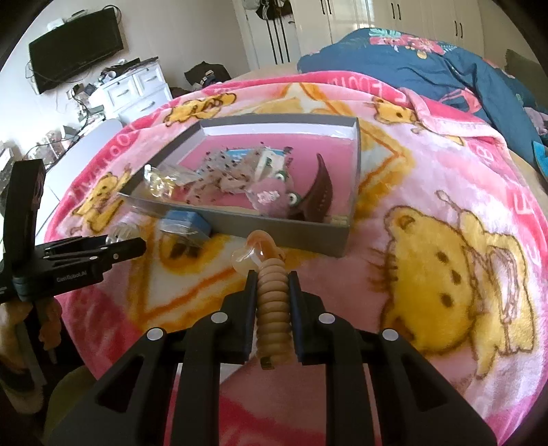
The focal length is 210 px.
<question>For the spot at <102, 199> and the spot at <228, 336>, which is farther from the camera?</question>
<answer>The spot at <102, 199> is further.</answer>
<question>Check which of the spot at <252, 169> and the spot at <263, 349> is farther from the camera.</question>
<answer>It's the spot at <252, 169>.</answer>
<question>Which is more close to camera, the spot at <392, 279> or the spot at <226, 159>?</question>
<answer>The spot at <392, 279> is closest.</answer>
